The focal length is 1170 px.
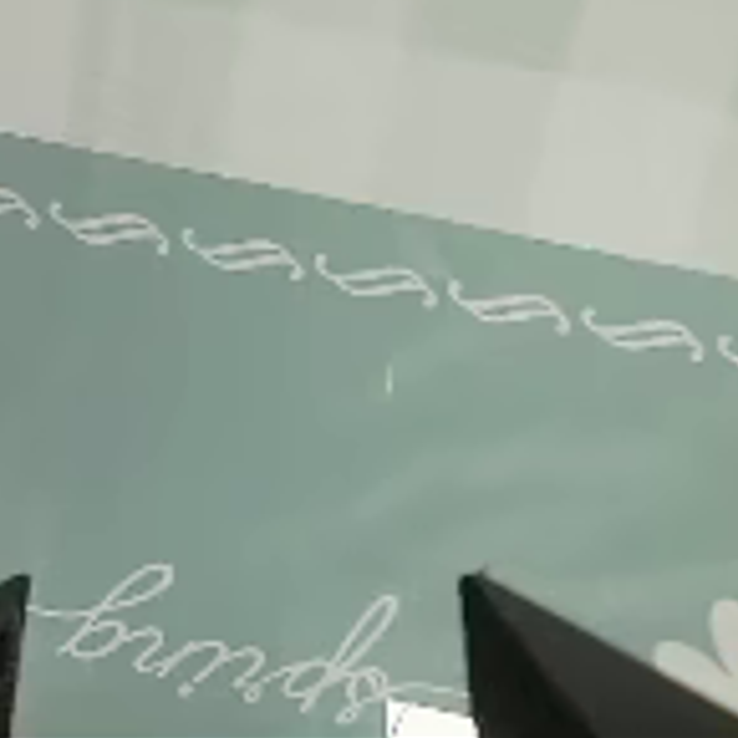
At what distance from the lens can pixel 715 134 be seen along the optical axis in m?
0.297

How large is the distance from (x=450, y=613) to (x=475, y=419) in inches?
2.36

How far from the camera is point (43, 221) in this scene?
0.988 ft

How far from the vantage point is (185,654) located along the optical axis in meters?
0.343

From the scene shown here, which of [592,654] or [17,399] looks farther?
[17,399]

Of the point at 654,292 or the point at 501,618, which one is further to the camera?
the point at 654,292

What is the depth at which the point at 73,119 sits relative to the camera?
293 millimetres

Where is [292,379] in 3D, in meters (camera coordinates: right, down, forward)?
(-0.021, 0.003, 0.316)

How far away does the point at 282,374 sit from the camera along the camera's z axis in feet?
1.035

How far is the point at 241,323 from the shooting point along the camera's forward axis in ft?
1.020

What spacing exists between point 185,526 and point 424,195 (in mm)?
115

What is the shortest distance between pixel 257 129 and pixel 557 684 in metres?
0.180

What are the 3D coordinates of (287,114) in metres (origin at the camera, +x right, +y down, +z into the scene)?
(-0.021, -0.064, 0.294)

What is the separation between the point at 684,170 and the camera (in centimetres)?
30.0

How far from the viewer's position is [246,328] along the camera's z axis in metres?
0.311

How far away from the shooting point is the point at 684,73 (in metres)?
0.293

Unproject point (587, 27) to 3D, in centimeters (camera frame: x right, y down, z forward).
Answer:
(5.2, -8.2, 28.9)

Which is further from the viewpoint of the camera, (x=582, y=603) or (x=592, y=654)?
(x=582, y=603)

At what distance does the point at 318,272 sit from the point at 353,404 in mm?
38

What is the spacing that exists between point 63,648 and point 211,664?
0.045 meters

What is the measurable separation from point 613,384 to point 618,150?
61 mm
